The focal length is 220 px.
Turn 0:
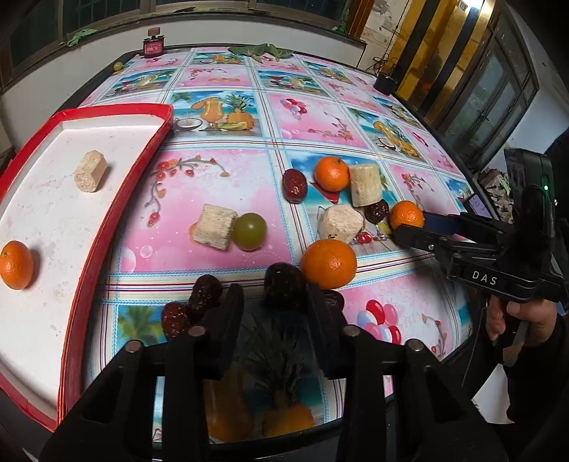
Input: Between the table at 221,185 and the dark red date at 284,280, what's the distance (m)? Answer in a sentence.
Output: The 3D distance between the table at 221,185 and the dark red date at 284,280 comes to 0.104 m.
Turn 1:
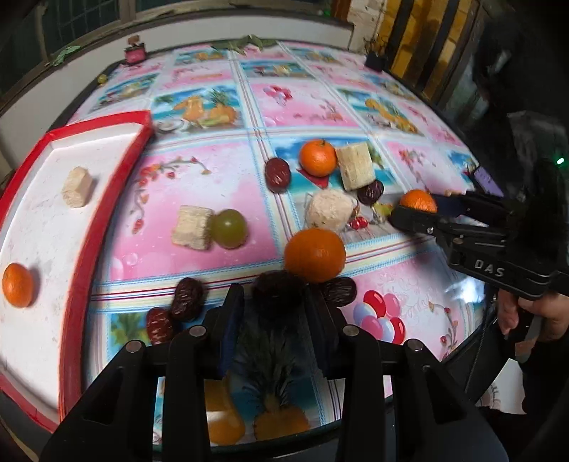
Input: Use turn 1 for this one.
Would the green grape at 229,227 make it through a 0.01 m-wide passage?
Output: No.
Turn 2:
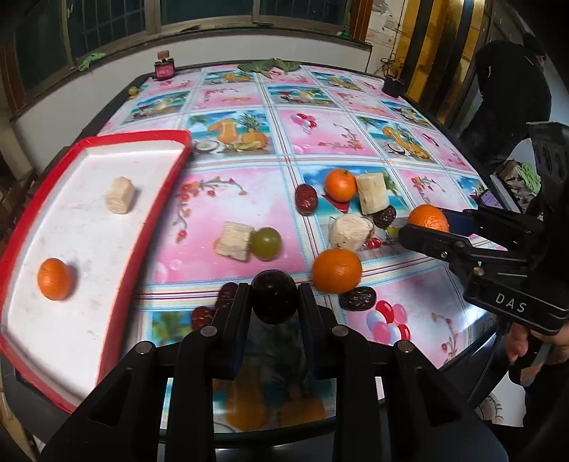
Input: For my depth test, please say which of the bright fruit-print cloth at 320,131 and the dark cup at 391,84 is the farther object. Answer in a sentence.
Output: Of the two, the bright fruit-print cloth at 320,131 and the dark cup at 391,84, the farther is the dark cup.
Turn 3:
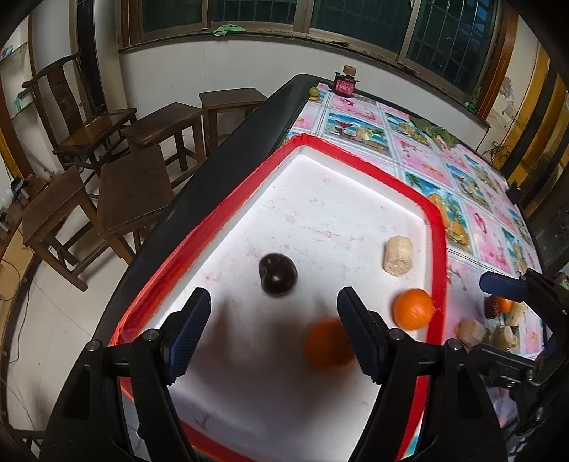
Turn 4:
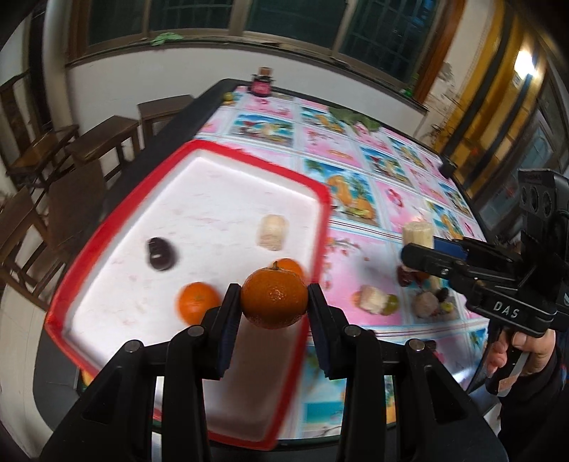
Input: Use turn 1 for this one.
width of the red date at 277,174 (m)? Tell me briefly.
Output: The red date at 277,174 has a width of 0.021 m.
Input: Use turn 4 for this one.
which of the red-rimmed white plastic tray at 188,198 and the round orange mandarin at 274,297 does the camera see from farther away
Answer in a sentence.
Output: Between the red-rimmed white plastic tray at 188,198 and the round orange mandarin at 274,297, the one lying at greater depth is the red-rimmed white plastic tray.
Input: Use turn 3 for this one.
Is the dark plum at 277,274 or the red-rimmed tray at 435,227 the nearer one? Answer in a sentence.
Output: Between the dark plum at 277,274 and the red-rimmed tray at 435,227, the one that comes first in depth is the dark plum.
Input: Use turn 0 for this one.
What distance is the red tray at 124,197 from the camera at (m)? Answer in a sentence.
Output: The red tray at 124,197 lies at roughly 0.130 m from the camera.
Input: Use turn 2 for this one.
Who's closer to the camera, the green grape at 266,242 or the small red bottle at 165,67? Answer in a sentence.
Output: Out of the green grape at 266,242 and the small red bottle at 165,67, closest to the camera is the green grape.
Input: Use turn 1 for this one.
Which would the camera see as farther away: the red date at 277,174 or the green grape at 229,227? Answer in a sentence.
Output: Comparing the red date at 277,174 with the green grape at 229,227, the object at greater depth is the red date.
